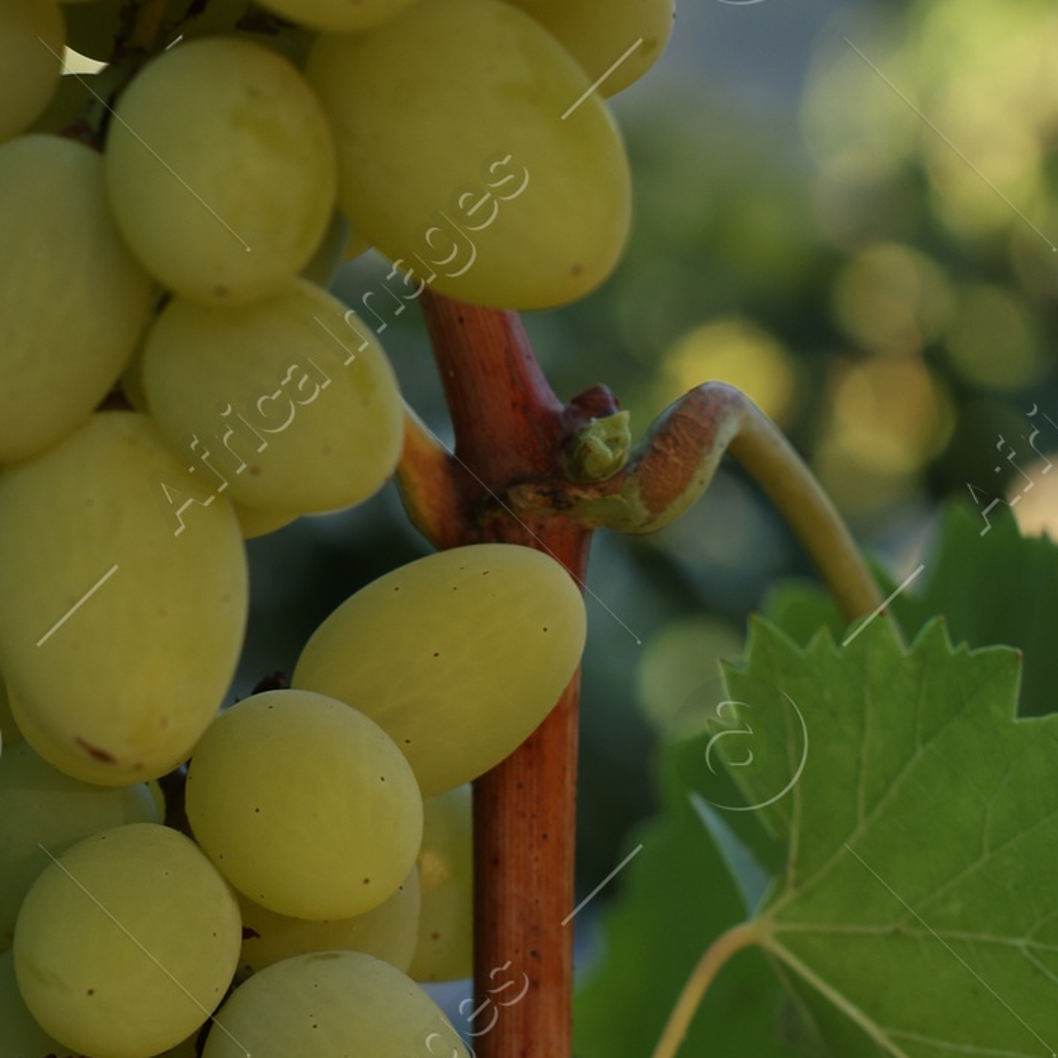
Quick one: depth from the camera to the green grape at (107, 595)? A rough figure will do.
Roughly 291 millimetres

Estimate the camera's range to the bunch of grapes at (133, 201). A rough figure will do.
Roughly 290 millimetres

